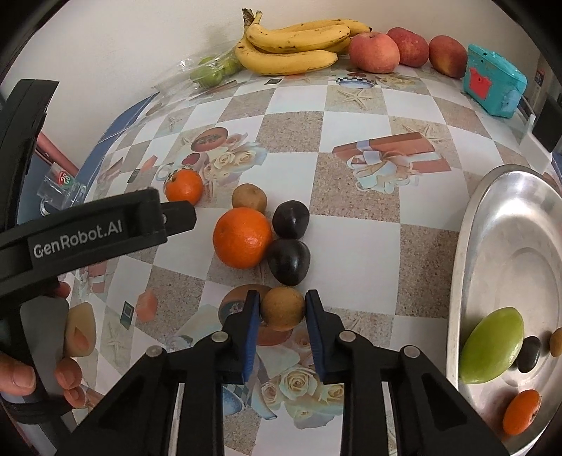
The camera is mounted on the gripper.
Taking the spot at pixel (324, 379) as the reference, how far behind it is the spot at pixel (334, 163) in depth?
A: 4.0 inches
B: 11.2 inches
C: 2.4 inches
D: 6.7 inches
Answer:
A
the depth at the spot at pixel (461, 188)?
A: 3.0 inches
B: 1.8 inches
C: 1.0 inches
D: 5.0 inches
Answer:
D
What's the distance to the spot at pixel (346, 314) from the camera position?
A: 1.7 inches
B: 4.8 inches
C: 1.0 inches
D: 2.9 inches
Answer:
B
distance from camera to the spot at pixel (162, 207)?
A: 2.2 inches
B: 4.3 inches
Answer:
B
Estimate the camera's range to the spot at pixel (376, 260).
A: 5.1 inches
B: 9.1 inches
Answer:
A
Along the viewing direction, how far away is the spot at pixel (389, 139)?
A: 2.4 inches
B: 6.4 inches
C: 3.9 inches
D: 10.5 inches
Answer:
B
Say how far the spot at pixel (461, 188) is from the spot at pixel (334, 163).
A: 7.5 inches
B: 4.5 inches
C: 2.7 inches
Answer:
B
